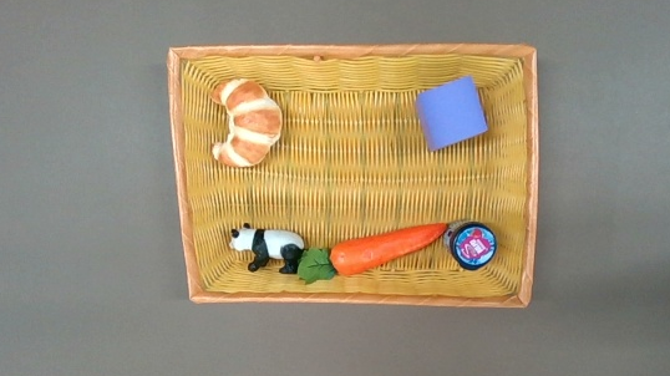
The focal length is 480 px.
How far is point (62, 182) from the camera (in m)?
0.609
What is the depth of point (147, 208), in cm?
61.0
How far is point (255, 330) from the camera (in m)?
0.630
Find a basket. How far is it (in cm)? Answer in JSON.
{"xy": [351, 171], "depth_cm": 58.7}
